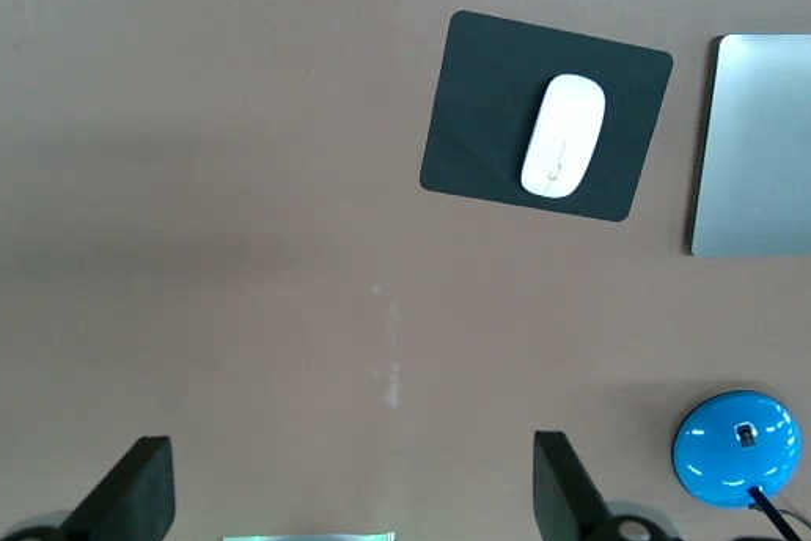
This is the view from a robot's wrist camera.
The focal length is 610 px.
remaining fingertip advance to the white mouse at (569, 120) (centimetres) = 38.6
TCP lateral offset to the white mouse at (569, 120) (centimetres; count right as positive) = +16.5
